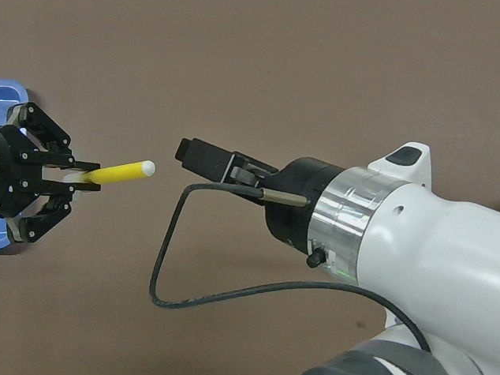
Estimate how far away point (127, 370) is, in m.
0.828
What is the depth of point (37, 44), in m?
0.899
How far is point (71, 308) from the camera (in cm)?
84.7
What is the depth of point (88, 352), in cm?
83.4
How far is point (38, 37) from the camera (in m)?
0.901
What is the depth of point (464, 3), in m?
0.932
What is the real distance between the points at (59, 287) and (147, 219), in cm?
17.1
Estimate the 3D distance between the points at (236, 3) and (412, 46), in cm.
31.0
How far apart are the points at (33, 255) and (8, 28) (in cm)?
38.1
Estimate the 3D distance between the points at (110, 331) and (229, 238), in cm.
23.5
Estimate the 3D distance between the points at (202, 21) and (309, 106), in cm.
23.7
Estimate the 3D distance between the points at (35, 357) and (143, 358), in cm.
16.3
